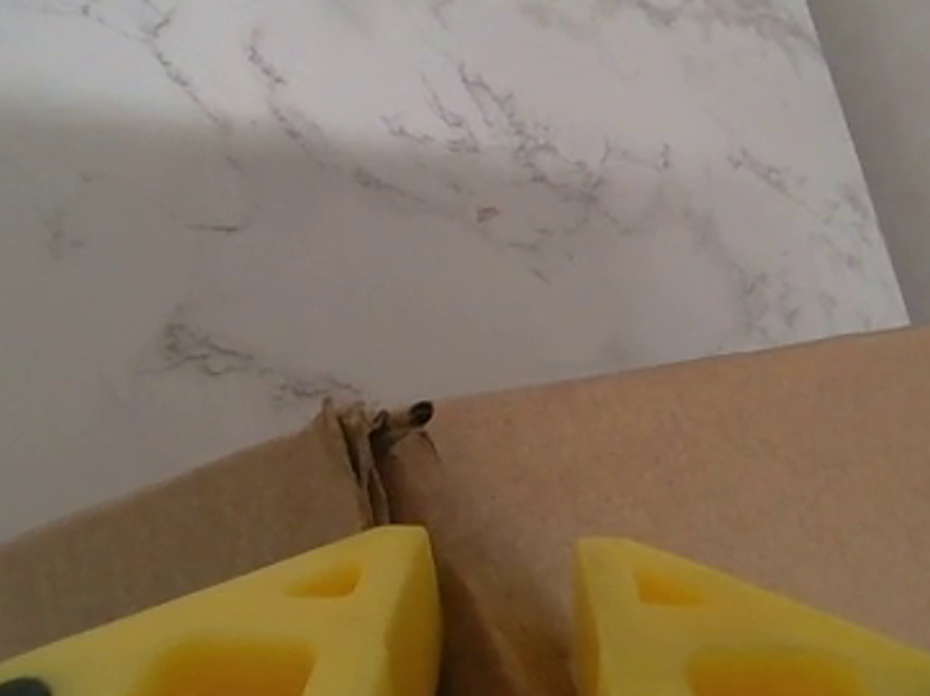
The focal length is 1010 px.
the plain brown cardboard box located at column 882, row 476 forward offset from the gripper tips along the approach axis: 6.7 centimeters.
the plain brown cardboard box left/right of gripper: Right.
